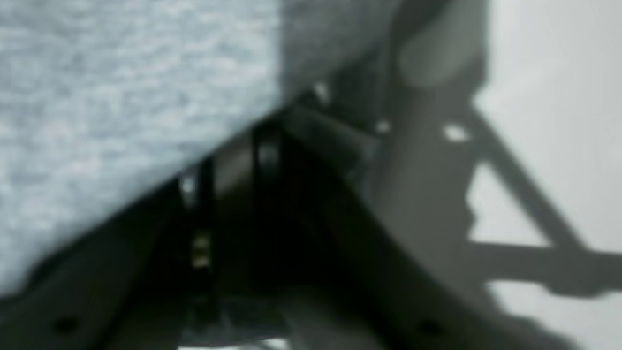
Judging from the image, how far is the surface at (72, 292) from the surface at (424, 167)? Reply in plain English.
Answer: roughly 10.4 cm
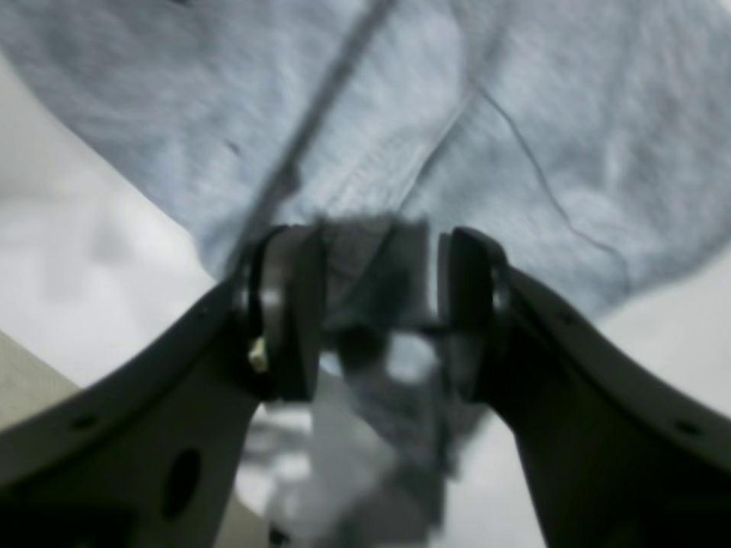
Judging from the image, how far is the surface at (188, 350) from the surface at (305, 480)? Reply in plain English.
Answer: roughly 17.0 cm
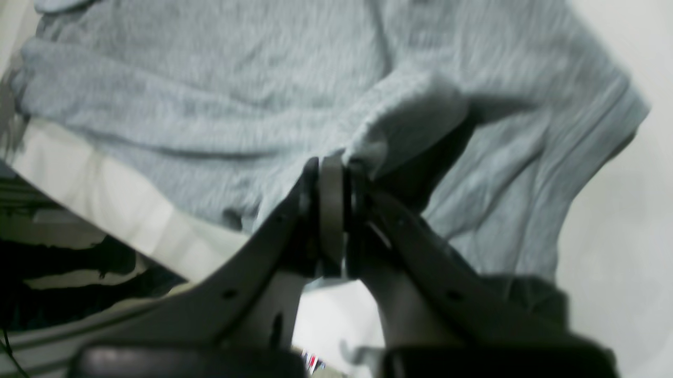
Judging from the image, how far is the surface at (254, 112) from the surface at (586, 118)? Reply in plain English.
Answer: roughly 24.2 cm
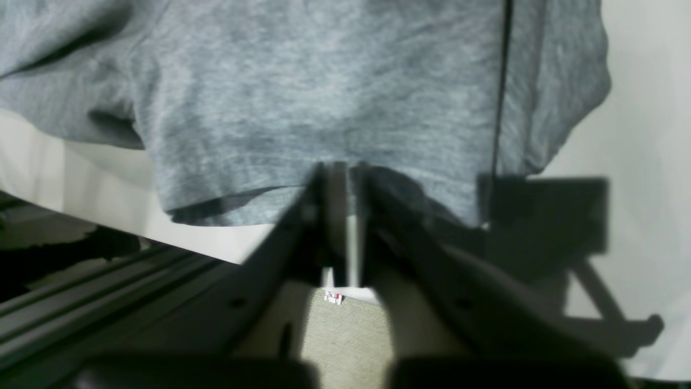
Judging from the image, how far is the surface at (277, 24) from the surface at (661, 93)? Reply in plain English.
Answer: roughly 15.0 cm
